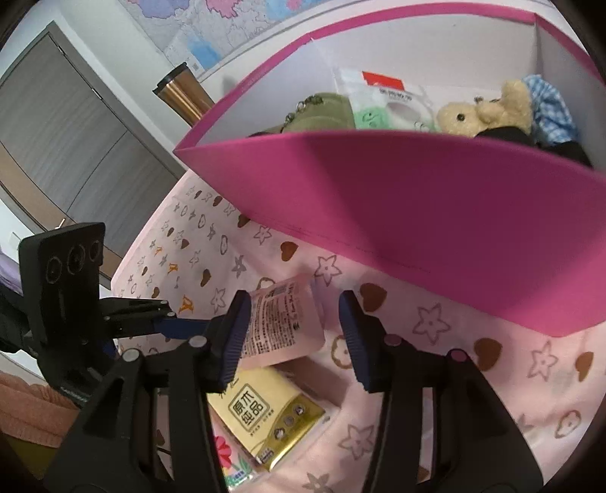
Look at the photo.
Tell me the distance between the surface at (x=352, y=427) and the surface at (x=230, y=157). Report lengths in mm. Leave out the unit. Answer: 153
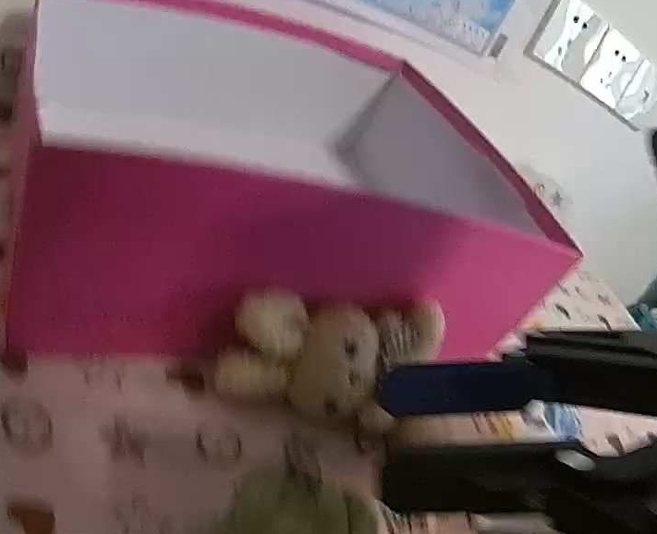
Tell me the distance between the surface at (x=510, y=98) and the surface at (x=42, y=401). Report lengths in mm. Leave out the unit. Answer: 534
